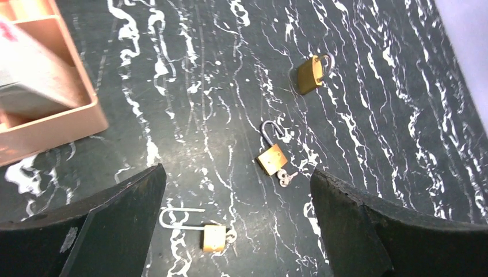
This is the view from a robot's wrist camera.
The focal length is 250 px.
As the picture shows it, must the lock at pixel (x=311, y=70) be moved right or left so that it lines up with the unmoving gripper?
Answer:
Left
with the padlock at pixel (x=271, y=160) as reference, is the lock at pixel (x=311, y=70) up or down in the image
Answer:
Up
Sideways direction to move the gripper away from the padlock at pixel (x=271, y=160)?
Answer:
Left
